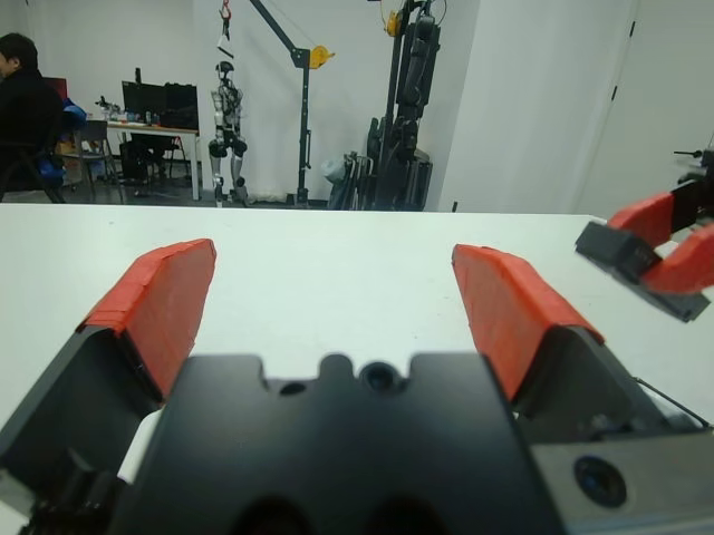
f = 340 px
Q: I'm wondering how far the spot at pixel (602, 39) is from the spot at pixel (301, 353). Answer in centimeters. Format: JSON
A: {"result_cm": 243.6}
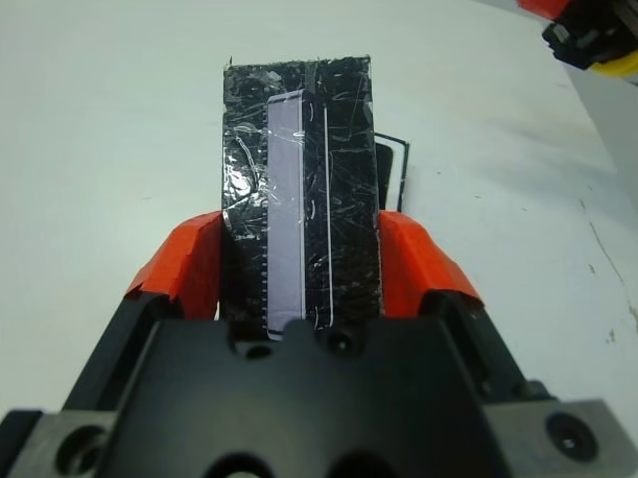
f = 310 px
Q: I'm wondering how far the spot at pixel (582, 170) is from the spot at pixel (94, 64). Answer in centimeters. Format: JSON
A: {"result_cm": 44.8}
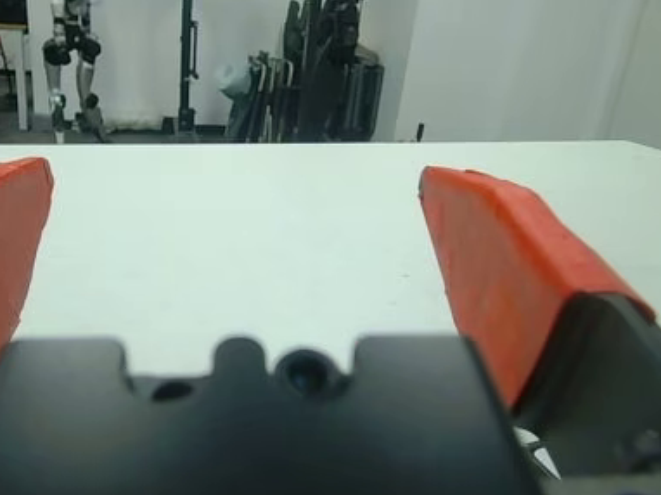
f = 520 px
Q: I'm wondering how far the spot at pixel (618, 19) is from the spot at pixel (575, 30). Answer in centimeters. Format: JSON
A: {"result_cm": 17.3}
